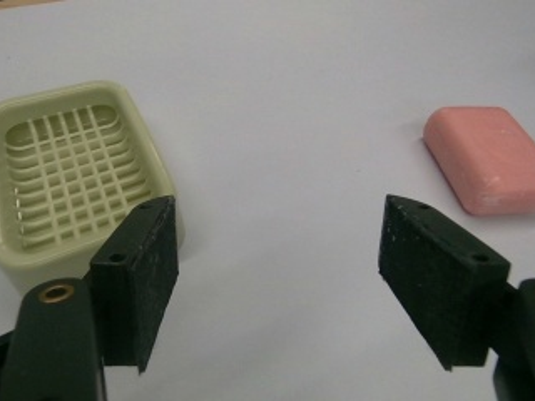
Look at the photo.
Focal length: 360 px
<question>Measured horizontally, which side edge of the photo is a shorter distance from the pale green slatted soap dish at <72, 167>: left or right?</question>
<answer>left</answer>
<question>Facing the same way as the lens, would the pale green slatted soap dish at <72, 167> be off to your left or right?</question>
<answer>left</answer>
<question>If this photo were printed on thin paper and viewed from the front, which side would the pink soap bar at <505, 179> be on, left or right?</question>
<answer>right</answer>
